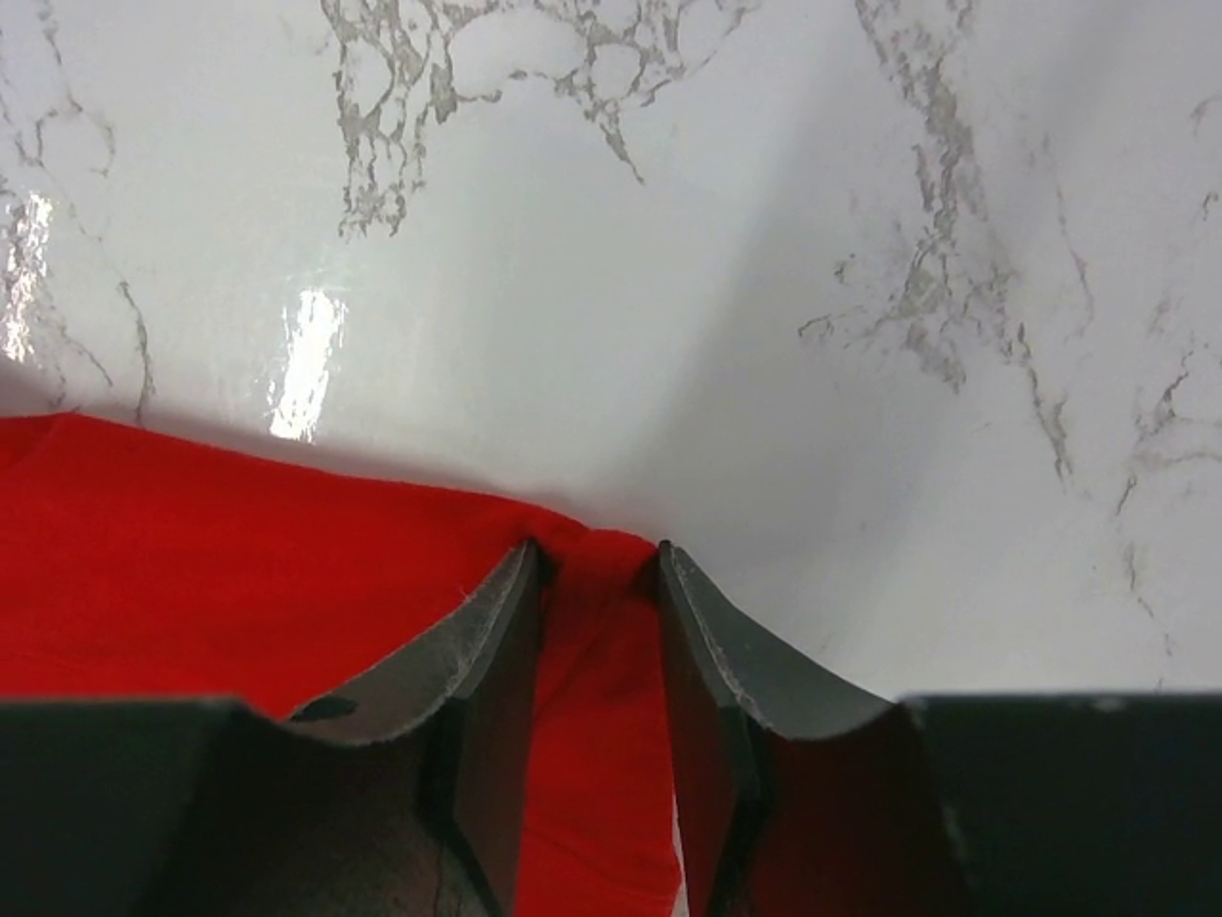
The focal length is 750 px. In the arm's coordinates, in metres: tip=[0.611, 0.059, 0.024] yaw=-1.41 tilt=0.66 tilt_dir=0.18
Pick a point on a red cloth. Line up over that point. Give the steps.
Red cloth: pixel (230, 554)
Spot straight below the gripper: (598, 563)
Offset right in the picture ≈ -0.074 m
Offset up in the picture ≈ 0.002 m
Picture right, in the arm's axes = (cos(yaw), sin(yaw)) = (cos(-1.41), sin(-1.41)) = (0.160, -0.987)
Picture up, in the arm's axes = (-sin(yaw), cos(yaw)) = (0.987, 0.160)
Move = offset right × picture right + offset up × picture up = -0.074 × (0.160, -0.987) + 0.002 × (0.987, 0.160) = (-0.010, 0.073) m
New position = tip + move = (0.611, 0.059) + (-0.010, 0.073) = (0.601, 0.132) m
Distance to move = √((-0.010)² + 0.073²) = 0.074 m
Lined up to begin with (within 0.02 m)? 0.074 ≥ 0.02, so no
